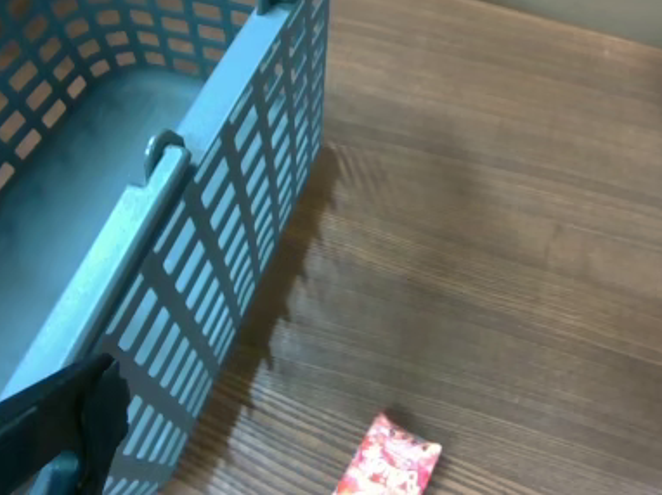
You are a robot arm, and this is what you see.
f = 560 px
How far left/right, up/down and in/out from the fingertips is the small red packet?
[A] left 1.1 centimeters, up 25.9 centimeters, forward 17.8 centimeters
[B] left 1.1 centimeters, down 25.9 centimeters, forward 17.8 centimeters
B
